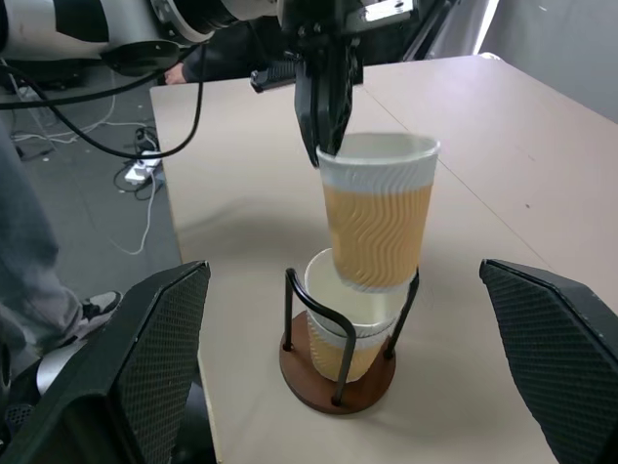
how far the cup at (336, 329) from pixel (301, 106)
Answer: 14.4 cm
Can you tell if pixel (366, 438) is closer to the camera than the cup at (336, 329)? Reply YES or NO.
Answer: NO
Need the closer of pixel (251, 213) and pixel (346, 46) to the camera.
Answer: pixel (346, 46)
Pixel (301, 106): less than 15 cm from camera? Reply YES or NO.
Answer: NO
